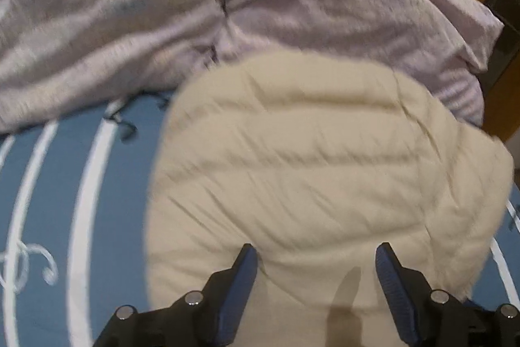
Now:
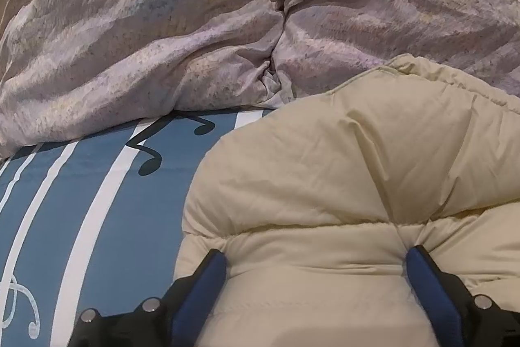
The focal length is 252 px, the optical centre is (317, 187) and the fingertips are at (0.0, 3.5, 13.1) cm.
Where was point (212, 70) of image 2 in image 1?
[171, 60]
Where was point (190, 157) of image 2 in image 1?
[159, 126]
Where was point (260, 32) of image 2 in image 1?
[206, 28]
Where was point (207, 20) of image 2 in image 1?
[166, 19]
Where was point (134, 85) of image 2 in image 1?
[111, 74]
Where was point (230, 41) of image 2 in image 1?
[184, 36]
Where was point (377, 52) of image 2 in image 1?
[292, 46]
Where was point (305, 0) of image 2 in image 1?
[243, 4]
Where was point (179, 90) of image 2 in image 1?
[145, 75]
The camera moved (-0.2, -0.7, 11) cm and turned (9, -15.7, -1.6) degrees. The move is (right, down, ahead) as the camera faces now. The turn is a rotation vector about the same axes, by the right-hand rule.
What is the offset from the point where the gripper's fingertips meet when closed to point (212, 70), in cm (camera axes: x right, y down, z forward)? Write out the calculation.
Match in image 1: (171, 60)
Lens distortion: too large to triangulate
Depth by eye ~ 22.3 cm
Right of the camera ~ -10.8 cm
Down from the camera ~ -12.0 cm
From the fingertips = (right, down, depth) - fingertips = (-10.8, -12.0, 22.3) - (0.0, 3.5, 13.1) = (-10.8, -15.5, 9.2) cm
If I closed now, would that point be between the fingertips? no
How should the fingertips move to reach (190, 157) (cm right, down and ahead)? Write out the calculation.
Match in image 1: (159, 126)
Lens distortion: too large to triangulate
Depth by eye ~ 21.0 cm
Right of the camera ~ -11.6 cm
Down from the camera ~ -2.7 cm
From the fingertips = (right, down, depth) - fingertips = (-11.6, -2.7, 21.0) - (0.0, 3.5, 13.1) = (-11.6, -6.2, 7.9) cm
If I closed now, would that point be between the fingertips? no
